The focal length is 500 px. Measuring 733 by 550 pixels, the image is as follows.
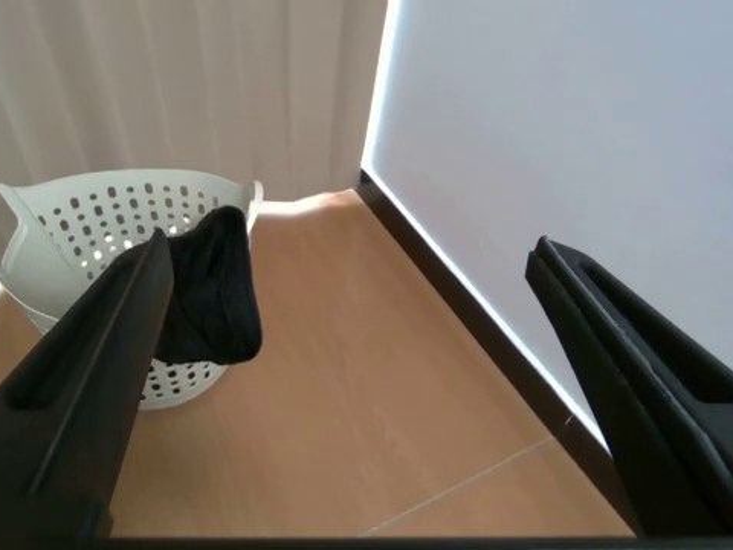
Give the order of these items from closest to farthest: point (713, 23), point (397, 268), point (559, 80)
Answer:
point (713, 23) → point (559, 80) → point (397, 268)

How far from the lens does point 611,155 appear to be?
74.8cm

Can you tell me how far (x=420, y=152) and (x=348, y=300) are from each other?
381mm

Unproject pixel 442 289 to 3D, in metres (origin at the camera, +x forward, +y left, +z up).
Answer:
(1.216, -0.183, -0.036)

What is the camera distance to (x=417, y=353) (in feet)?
3.609

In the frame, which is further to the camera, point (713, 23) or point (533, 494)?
point (533, 494)

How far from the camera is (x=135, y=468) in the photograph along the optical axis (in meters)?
0.831

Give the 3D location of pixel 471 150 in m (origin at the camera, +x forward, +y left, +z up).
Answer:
(1.001, -0.207, 0.246)

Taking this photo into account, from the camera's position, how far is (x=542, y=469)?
958mm

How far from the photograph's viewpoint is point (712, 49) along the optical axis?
60.6cm

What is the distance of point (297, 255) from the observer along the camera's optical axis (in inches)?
49.91

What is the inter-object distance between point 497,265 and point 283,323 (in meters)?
0.475

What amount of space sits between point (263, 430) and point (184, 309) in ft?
1.218

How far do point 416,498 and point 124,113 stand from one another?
36.01 inches

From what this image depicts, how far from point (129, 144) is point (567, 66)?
0.823m

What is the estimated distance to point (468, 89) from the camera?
3.146 feet

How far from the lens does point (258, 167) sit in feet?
3.983

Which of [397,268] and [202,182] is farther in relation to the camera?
[397,268]

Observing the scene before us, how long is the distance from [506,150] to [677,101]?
0.301 m

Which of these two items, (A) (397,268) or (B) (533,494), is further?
(A) (397,268)

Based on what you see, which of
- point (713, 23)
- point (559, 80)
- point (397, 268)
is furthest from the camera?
point (397, 268)

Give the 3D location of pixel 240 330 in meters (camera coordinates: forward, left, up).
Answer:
(0.670, 0.174, -0.078)

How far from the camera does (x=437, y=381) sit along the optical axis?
1.056 metres
